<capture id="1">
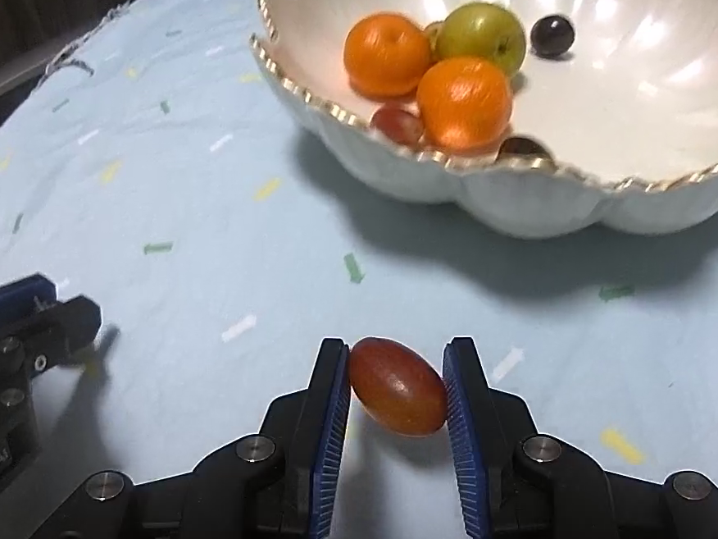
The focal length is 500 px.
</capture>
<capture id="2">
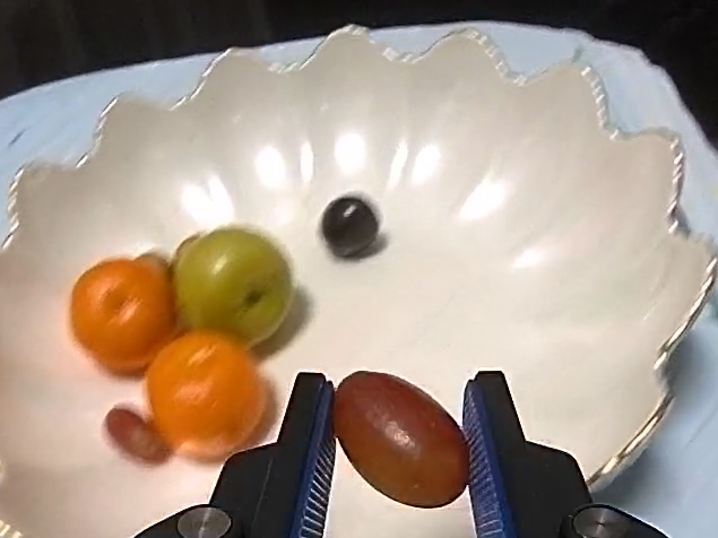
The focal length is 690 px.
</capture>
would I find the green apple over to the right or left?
Left
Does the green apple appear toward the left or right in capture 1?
Right
